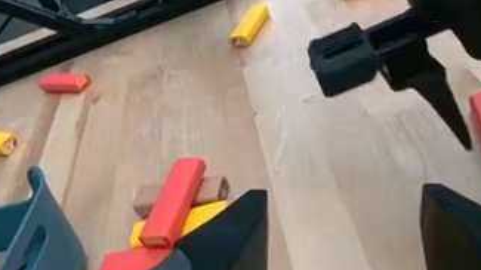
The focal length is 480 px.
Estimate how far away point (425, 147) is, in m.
0.349
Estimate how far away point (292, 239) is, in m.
0.323
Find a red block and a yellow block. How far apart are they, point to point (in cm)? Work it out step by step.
Red block: pixel (160, 235), depth: about 32.5 cm
Yellow block: pixel (255, 17), depth: about 57.4 cm
Gap across the image: about 20.9 cm
Depth gap = 57.4 - 32.5 = 24.9 cm
Straight-line distance = sqrt(gap across the image^2 + depth gap^2) = sqrt(20.9^2 + 24.9^2) = 32.5 cm
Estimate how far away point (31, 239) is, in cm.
31.3
